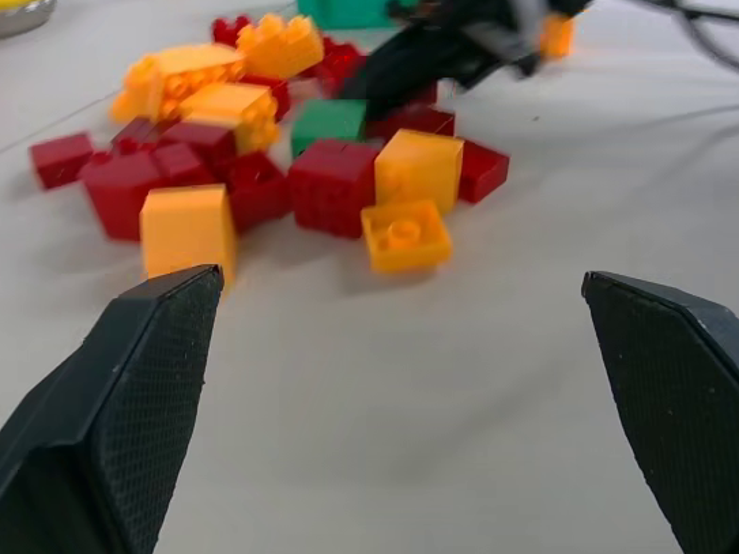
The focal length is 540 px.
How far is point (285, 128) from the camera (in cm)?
32.1
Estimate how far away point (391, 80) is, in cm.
29.2
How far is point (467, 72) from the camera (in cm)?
29.1
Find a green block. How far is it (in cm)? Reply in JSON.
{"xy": [325, 119], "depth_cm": 28.0}
